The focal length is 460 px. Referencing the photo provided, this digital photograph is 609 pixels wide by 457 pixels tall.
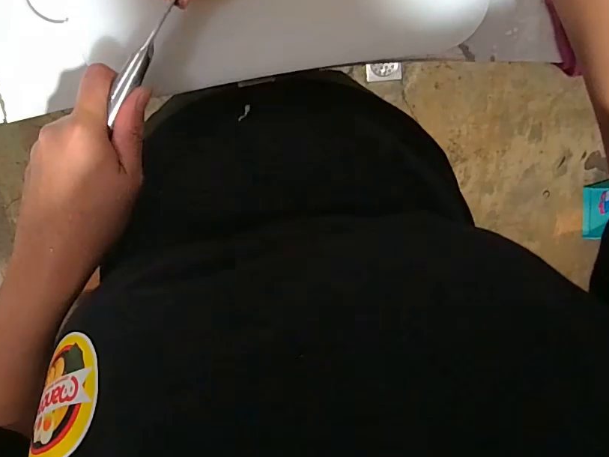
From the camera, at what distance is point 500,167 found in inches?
54.30

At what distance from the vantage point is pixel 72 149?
0.746 ft

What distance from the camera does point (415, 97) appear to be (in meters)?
1.225

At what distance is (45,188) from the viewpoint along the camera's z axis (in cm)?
23.2

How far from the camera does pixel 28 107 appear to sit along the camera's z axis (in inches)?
11.06

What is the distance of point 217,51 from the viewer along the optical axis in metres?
0.275

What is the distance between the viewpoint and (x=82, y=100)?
23.5cm

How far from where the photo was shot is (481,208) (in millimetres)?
1452
